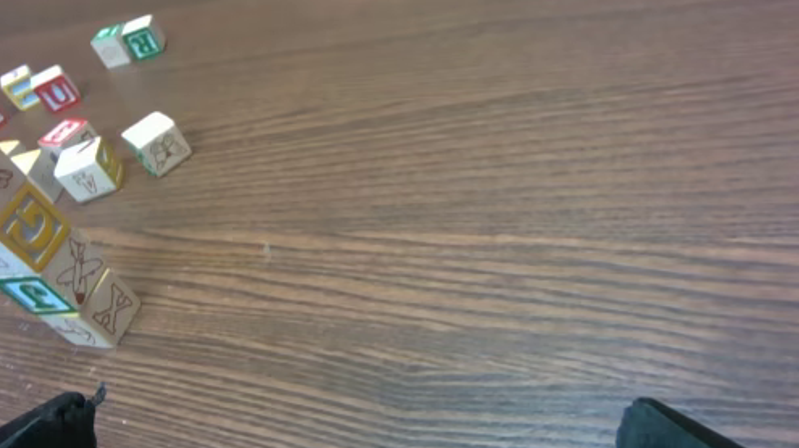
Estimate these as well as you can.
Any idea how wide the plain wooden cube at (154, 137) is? 3.3 centimeters
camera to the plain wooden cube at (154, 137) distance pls 35.3 centimeters
